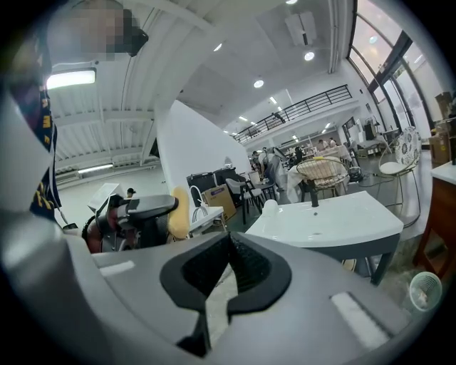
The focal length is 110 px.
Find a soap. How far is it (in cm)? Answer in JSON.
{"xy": [179, 212], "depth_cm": 16.2}
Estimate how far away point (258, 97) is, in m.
5.16
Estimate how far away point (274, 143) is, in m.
5.84
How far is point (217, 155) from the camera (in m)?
3.40
